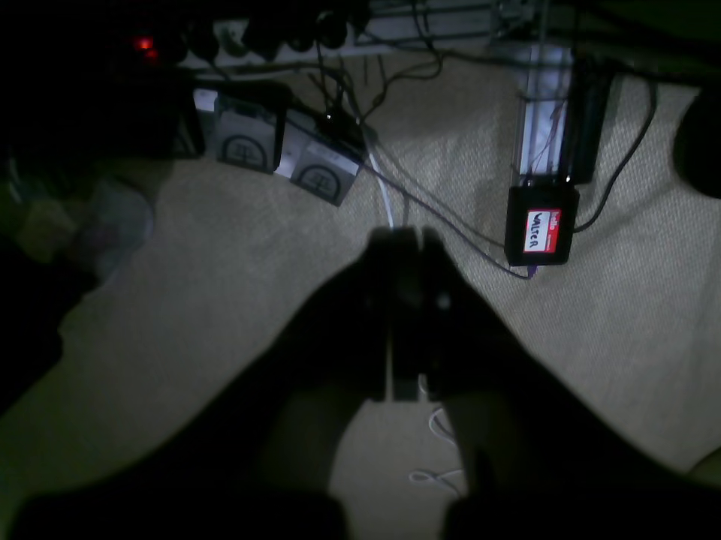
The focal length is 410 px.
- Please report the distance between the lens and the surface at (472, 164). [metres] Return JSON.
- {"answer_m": 0.633}
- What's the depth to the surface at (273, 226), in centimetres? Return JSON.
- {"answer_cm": 71.7}
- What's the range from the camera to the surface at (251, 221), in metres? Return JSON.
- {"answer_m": 0.717}
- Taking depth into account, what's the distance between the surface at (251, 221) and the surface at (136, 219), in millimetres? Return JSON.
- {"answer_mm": 180}
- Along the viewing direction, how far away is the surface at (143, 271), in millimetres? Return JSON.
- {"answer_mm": 802}
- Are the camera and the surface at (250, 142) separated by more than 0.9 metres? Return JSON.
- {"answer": false}
